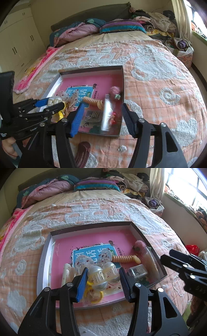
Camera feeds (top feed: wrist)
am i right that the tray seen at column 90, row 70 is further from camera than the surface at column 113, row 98 yes
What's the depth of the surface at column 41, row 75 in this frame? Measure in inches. 19.5 in
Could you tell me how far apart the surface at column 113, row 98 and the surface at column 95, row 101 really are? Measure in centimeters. 5.2 cm
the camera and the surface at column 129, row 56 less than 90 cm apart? yes
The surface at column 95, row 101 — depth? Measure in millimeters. 214 mm
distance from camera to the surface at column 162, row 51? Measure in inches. 14.2 in
